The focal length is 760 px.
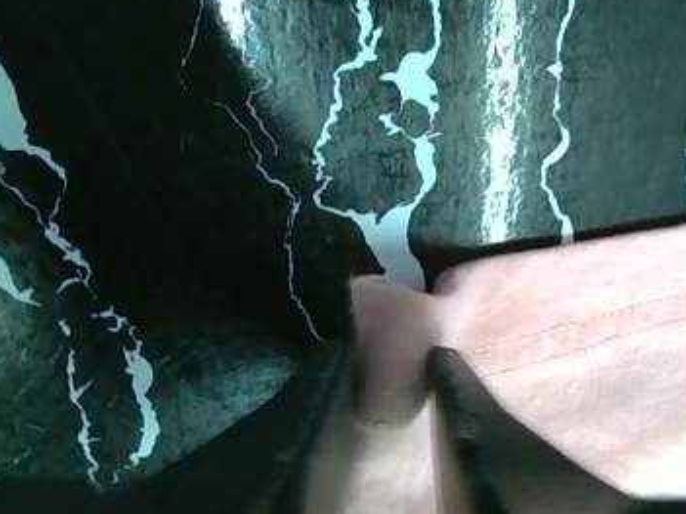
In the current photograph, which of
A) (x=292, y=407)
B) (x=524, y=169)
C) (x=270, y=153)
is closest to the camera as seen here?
(x=292, y=407)

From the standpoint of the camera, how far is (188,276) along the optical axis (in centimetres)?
13.3

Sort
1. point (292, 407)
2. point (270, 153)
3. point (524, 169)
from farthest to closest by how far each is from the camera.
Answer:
point (524, 169) > point (270, 153) > point (292, 407)

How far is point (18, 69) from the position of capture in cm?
10.9

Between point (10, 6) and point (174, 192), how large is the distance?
3.5 centimetres

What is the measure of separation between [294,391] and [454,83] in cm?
6.1

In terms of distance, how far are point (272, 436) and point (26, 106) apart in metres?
0.059

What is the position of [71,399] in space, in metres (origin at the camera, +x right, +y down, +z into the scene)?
(-0.047, 0.025, 0.137)

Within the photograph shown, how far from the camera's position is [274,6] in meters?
0.117

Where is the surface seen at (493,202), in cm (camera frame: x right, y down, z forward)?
(3.0, -1.1, 14.9)

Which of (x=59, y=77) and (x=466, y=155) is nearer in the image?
(x=59, y=77)

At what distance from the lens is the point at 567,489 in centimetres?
7.6

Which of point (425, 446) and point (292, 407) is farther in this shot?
point (425, 446)

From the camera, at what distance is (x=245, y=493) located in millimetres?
75

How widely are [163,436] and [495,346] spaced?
0.070m

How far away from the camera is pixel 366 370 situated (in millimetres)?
150

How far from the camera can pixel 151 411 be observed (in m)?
0.144

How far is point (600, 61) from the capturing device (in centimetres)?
14.2

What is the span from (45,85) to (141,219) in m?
0.025

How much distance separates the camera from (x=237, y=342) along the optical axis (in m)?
0.144

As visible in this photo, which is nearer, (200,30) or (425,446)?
(200,30)

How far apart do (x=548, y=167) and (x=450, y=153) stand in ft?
0.076

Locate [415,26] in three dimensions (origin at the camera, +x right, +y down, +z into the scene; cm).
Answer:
(1.2, -3.8, 12.6)
